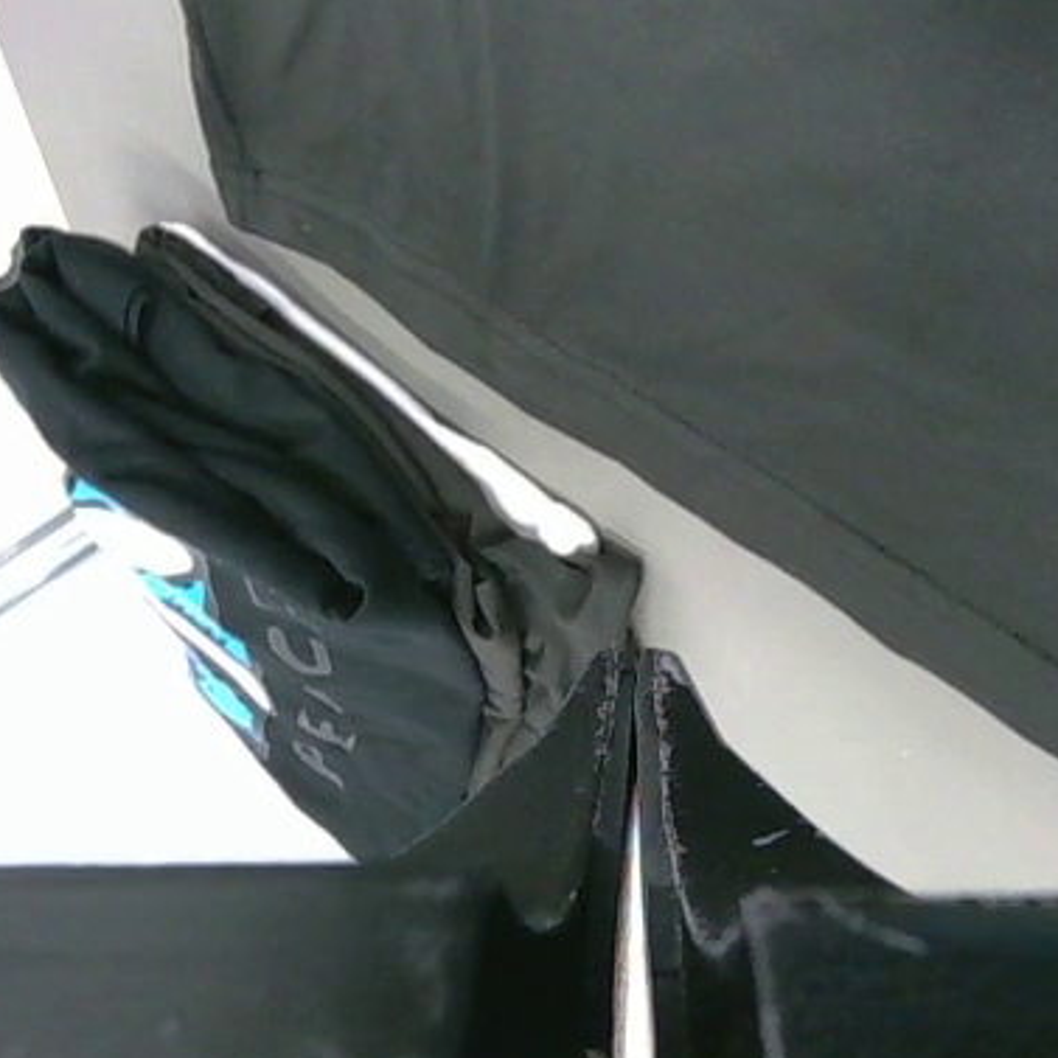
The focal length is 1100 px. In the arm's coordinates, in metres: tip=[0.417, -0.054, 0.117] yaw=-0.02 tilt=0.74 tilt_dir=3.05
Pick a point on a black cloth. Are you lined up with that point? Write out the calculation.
Black cloth: at (1017, 239)
Spot straight below the gripper: (993, 358)
Error right in the picture ≈ -0.001 m
Error up in the picture ≈ 0.023 m
Picture right, in the arm's axes = (cos(yaw), sin(yaw)) = (cos(-0.02), sin(-0.02)) = (1.000, -0.020)
Picture up, in the arm's axes = (-sin(yaw), cos(yaw)) = (0.020, 1.000)
Move = error right * picture right + error up * picture up = -0.001 * (1.000, -0.020) + 0.023 * (0.020, 1.000) = (-0.001, 0.023) m
Target = tip + move = (0.417, -0.054) + (-0.001, 0.023) = (0.416, -0.031) m
Length of the move = sqrt((-0.001)^2 + 0.023^2) = 0.023 m
Lined up (within 0.02 m)? 0.023 >= 0.02, so no
